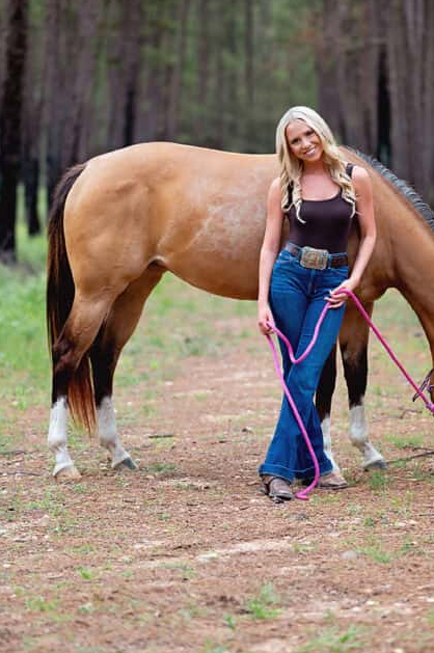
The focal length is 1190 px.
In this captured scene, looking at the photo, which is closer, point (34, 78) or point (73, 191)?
point (73, 191)

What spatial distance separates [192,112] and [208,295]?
3818 centimetres

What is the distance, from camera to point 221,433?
8.72 meters

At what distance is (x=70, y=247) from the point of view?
7.72 m

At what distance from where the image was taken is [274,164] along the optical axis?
760cm

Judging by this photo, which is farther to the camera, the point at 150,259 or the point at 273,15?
the point at 273,15

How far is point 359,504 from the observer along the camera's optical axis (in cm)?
668

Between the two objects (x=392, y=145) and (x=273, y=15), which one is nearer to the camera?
(x=392, y=145)

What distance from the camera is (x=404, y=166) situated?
22.8 m

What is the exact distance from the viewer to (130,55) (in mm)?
25485

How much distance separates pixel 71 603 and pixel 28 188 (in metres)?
20.7

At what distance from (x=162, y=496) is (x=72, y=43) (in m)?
24.4

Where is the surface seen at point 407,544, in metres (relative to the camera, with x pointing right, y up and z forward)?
(0.91, -1.04, 5.74)

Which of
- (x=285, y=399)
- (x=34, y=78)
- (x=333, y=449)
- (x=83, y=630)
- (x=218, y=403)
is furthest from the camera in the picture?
(x=34, y=78)

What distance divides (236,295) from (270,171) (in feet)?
2.79

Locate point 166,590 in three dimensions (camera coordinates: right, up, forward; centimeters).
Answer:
(-21, -111, 507)

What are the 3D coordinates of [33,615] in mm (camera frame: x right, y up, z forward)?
(-731, -1151, 4837)

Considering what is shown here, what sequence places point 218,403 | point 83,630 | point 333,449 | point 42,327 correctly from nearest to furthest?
point 83,630, point 333,449, point 218,403, point 42,327

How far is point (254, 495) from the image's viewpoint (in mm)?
6955

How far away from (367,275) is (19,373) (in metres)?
4.70

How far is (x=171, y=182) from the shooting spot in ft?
25.2

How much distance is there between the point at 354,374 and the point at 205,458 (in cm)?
115

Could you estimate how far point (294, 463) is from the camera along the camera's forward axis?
695cm
